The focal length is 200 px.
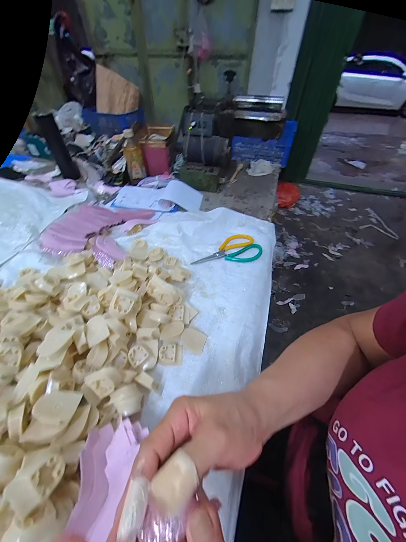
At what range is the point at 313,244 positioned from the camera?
1.642 meters

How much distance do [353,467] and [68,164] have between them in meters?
1.076

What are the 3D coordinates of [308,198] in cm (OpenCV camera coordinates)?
(112.4, -78.0, 214.6)

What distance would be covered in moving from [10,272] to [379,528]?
2.297ft

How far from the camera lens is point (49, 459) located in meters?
0.211

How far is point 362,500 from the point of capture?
6.07 inches

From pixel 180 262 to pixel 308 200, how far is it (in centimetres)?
210.8

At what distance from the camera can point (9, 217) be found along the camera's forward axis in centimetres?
63.6

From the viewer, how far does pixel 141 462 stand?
5.91 inches

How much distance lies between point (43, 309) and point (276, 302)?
1174mm

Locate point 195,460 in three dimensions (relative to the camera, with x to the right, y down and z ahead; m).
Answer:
(-0.006, 0.135, 0.143)

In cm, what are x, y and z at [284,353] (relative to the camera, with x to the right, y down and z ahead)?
(10.0, 10.2, 24.7)

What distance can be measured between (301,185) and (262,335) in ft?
7.592

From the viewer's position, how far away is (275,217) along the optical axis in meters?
1.850

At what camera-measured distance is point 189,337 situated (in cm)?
37.0

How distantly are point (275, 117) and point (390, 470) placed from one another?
0.851 meters

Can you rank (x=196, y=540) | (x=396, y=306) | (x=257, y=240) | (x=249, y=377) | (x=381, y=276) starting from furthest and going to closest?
(x=381, y=276) → (x=257, y=240) → (x=249, y=377) → (x=396, y=306) → (x=196, y=540)

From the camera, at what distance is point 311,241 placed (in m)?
1.678

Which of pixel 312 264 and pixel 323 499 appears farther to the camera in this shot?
pixel 312 264

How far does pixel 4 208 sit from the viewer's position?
65.9 cm

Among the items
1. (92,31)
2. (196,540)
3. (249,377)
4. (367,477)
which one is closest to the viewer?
(196,540)

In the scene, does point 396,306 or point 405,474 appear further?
point 396,306

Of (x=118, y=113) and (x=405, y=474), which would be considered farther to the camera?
(x=118, y=113)
